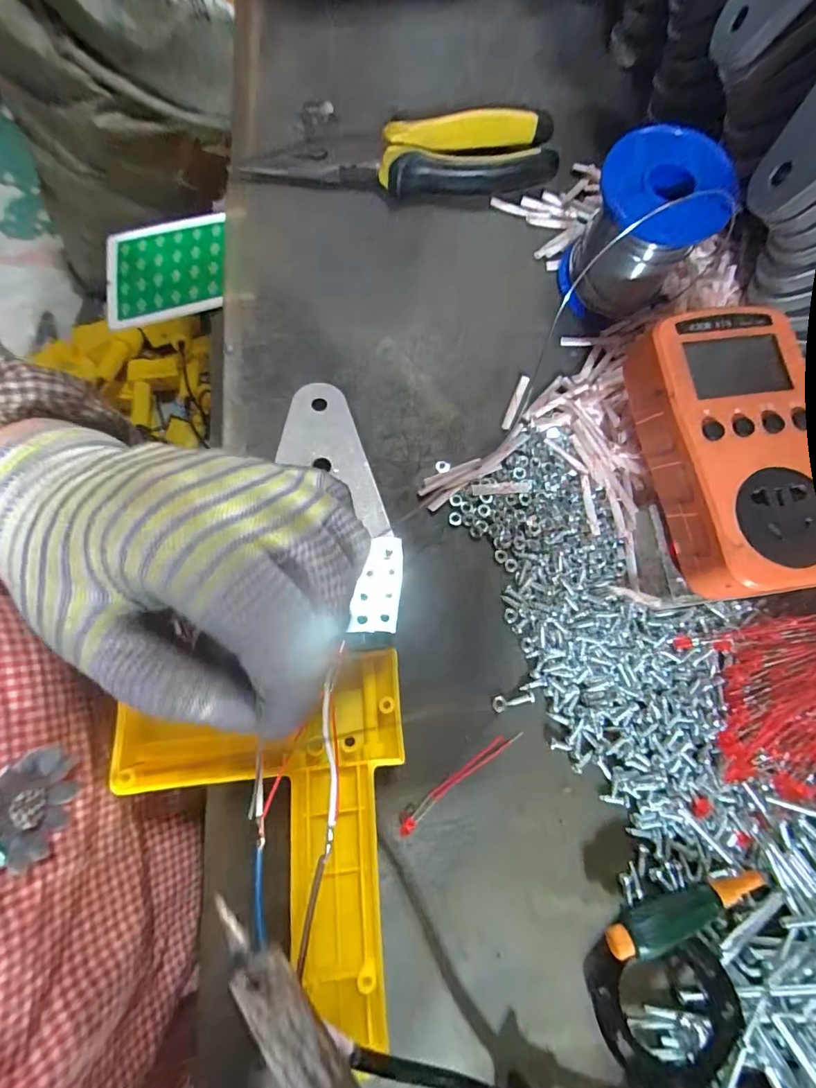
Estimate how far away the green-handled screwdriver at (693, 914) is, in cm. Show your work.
Edge pixels: (613, 958), (763, 874)
Physical size parallel to the image plane ≈ 7.4 cm
Size in pixels = √((763 − 613)² + (958 − 874)²) = 172 px
Focal length ≈ 460 px
Depth = focal length × physical size / size in pixels = 460 × 7.4 / 172 = 19.8 cm
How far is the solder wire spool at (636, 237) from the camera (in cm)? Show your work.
Edge pixels: (718, 144), (564, 304)
Physical size parallel to the image plane ≈ 11.2 cm
Size in pixels = √((718 − 564)² + (304 − 144)²) = 222 px
Depth = focal length × physical size / size in pixels = 460 × 11.2 / 222 = 23.2 cm
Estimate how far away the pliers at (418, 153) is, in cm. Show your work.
Edge pixels: (237, 167), (559, 155)
Physical size parallel to the image plane ≈ 18.6 cm
Size in pixels = √((559 − 237)² + (167 − 155)²) = 322 px
Depth = focal length × physical size / size in pixels = 460 × 18.6 / 322 = 26.6 cm
